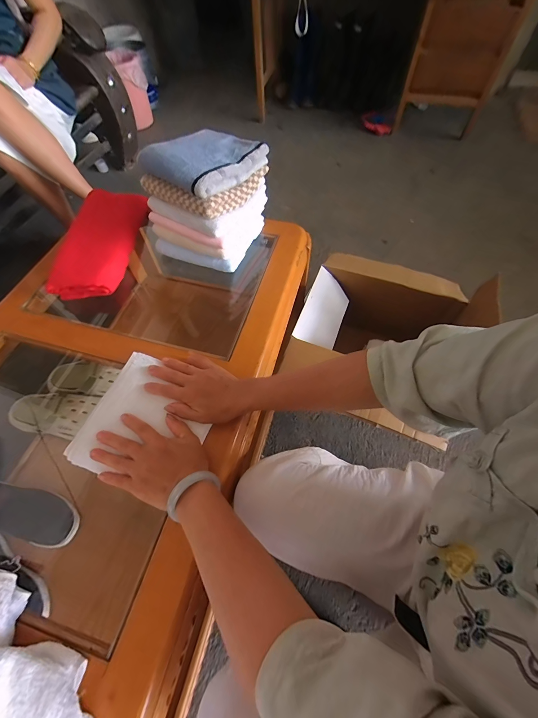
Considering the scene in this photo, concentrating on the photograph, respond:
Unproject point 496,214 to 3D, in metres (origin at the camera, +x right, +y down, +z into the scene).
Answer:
(0.920, -0.586, 1.166)

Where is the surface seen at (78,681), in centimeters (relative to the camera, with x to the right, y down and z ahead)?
(-20.8, 35.3, 31.5)

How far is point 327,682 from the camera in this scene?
18.9 centimetres

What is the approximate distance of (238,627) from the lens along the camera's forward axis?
247mm

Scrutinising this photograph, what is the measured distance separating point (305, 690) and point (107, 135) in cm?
193.3

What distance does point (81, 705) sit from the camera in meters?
0.303

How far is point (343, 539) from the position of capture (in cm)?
38.0

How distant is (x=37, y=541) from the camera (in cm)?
62.5

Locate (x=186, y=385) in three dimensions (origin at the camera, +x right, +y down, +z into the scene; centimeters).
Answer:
(-12.8, 4.1, 44.8)

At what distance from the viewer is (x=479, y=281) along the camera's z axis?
1360 millimetres

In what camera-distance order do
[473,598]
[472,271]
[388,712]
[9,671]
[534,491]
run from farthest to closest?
[472,271], [9,671], [473,598], [534,491], [388,712]

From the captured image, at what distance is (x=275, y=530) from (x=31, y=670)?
0.948ft

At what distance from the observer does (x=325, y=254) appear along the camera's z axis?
45.35 inches

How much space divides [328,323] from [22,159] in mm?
1003

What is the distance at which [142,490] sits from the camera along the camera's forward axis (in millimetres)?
377

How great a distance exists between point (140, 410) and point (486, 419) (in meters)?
0.443

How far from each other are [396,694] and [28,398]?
0.931 meters

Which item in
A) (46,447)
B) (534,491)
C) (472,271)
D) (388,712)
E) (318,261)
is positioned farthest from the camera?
(472,271)

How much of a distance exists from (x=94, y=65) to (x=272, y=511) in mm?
1756

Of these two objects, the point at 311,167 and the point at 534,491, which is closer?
the point at 534,491

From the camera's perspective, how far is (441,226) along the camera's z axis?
125.0 centimetres

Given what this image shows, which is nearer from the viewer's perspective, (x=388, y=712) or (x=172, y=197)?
(x=388, y=712)

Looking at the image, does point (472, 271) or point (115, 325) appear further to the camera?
point (472, 271)
